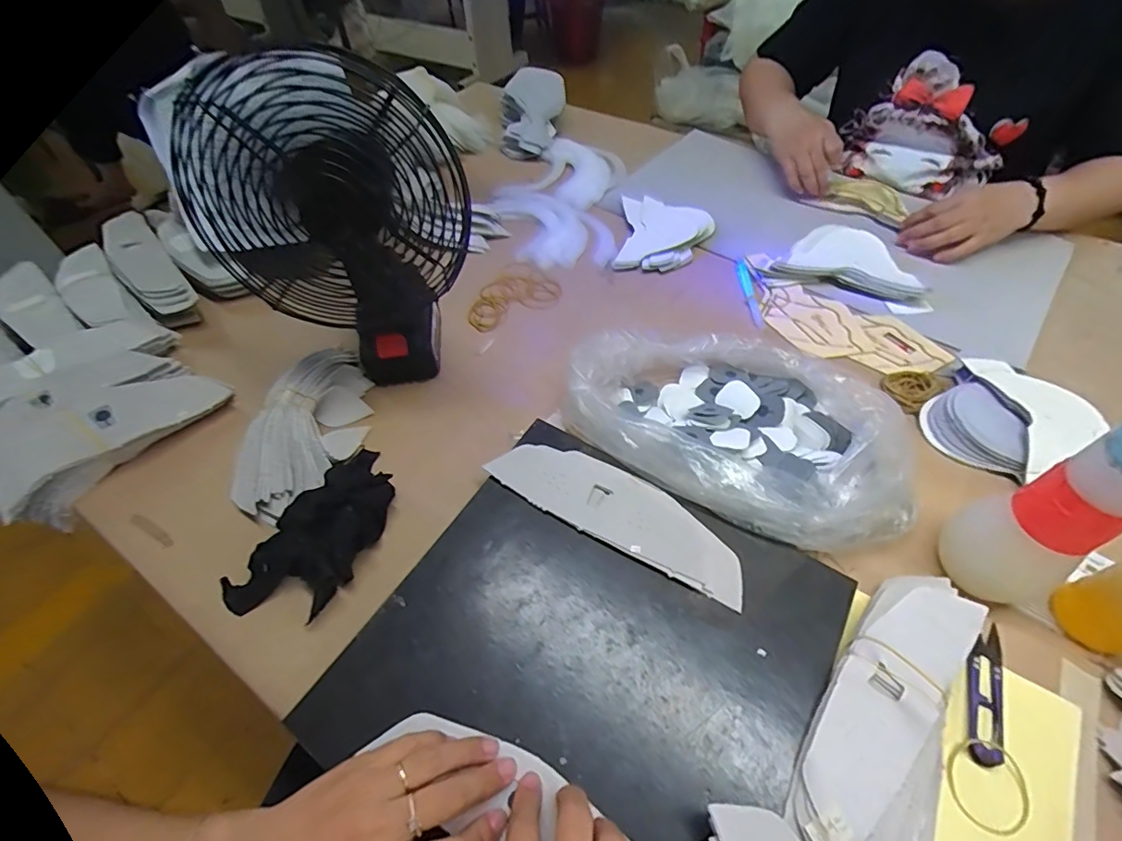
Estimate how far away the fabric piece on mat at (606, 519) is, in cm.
43.4
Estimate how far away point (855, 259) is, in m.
0.63
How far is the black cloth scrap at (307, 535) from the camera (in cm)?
42.9
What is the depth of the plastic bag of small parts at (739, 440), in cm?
47.6
